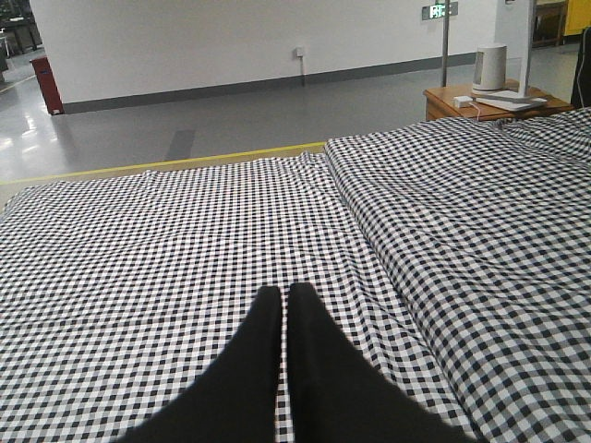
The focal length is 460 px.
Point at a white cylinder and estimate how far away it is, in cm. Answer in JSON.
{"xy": [491, 55], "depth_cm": 179.8}
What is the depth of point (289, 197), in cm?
121.5
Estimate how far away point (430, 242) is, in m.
0.816
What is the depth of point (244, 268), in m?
0.934
